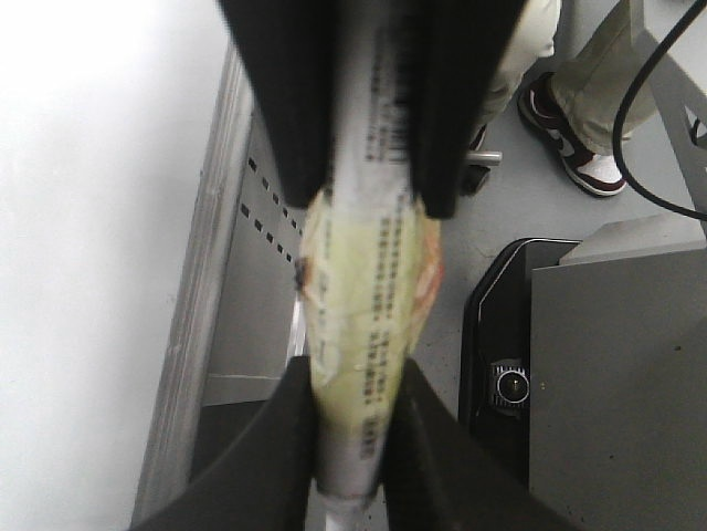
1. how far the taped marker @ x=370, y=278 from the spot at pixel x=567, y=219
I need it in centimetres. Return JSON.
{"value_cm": 107.7}
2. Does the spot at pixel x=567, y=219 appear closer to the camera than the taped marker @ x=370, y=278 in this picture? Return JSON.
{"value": false}
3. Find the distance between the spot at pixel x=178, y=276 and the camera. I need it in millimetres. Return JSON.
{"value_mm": 229}
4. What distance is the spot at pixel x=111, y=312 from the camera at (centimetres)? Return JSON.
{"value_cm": 20.9}
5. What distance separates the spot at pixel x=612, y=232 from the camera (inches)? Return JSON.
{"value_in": 32.6}
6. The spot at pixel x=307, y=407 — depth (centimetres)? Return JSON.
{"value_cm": 9.0}
